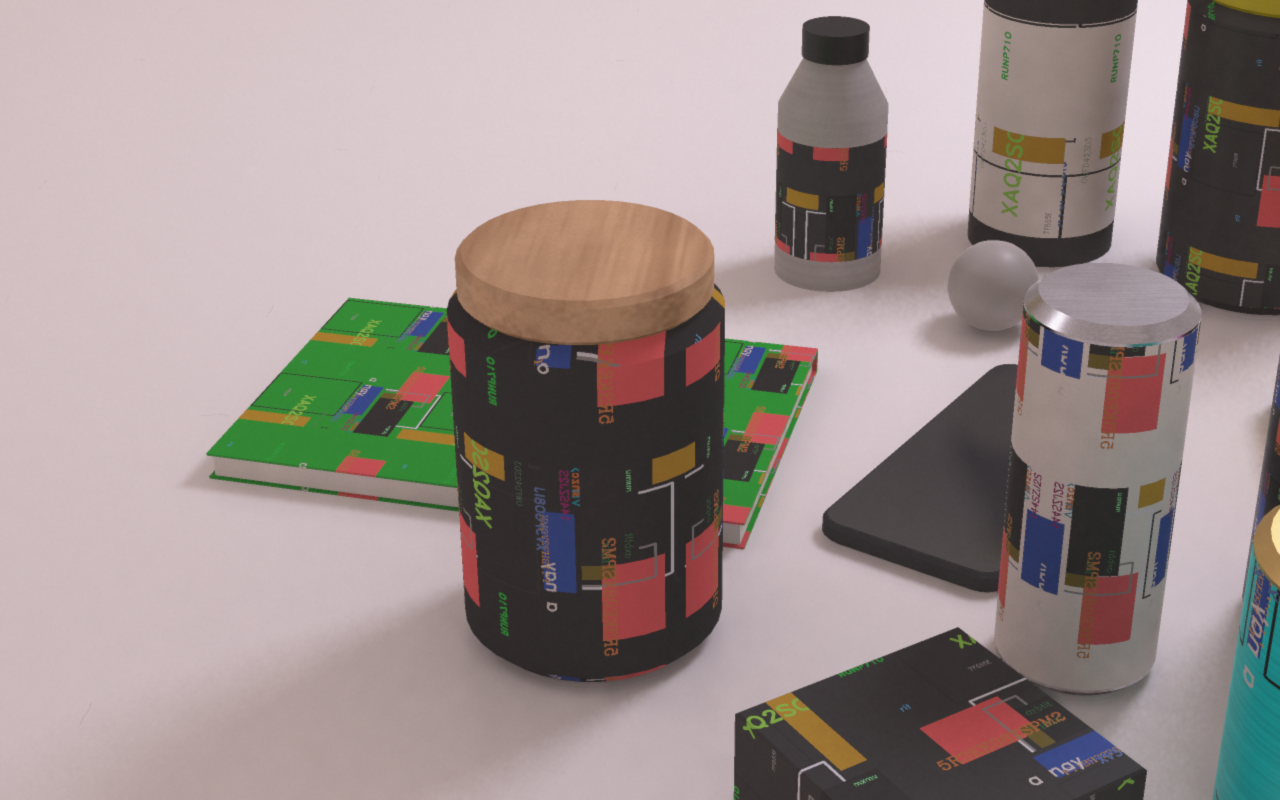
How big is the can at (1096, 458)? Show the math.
Real size: about 13.9 cm
Edge pixels: (1073, 694), (1116, 264)
Size in pixels = sqrt((1116 - 1073)^2 + (694 - 264)^2) = 432 px
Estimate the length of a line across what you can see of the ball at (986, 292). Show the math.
Real size: about 3.8 cm
Edge pixels: (973, 325), (1007, 243)
Size in pixels = sqrt((1007 - 973)^2 + (325 - 243)^2) = 89 px
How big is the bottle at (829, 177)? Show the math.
Real size: about 12.5 cm
Edge pixels: (825, 291), (837, 16)
Size in pixels = sqrt((837 - 825)^2 + (291 - 16)^2) = 275 px
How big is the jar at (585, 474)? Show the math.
Real size: about 15.7 cm
Edge pixels: (585, 200), (585, 681)
Size in pixels = 681 - 200 = 481 px
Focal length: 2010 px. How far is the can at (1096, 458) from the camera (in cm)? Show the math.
Distance from the camera = focal length * real size / size in pixels = 2010 * 13.9 / 432 = 64.7 cm
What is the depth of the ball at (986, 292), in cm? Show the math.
Distance from the camera = focal length * real size / size in pixels = 2010 * 3.8 / 89 = 85.8 cm
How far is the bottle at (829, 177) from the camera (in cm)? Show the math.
Distance from the camera = focal length * real size / size in pixels = 2010 * 12.5 / 275 = 91.4 cm
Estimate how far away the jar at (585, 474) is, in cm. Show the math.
Distance from the camera = focal length * real size / size in pixels = 2010 * 15.7 / 481 = 65.6 cm
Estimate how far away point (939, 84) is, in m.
1.178
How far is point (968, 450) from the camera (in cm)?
78.1
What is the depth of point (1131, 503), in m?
0.617
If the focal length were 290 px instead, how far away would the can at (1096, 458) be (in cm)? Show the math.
Distance from the camera = focal length * real size / size in pixels = 290 * 13.9 / 432 = 9.3 cm
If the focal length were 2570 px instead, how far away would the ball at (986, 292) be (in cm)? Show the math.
Distance from the camera = focal length * real size / size in pixels = 2570 * 3.8 / 89 = 109.7 cm
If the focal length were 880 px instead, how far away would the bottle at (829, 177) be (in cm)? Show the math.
Distance from the camera = focal length * real size / size in pixels = 880 * 12.5 / 275 = 40.0 cm
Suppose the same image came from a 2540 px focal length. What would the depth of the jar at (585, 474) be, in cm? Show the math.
Distance from the camera = focal length * real size / size in pixels = 2540 * 15.7 / 481 = 82.9 cm
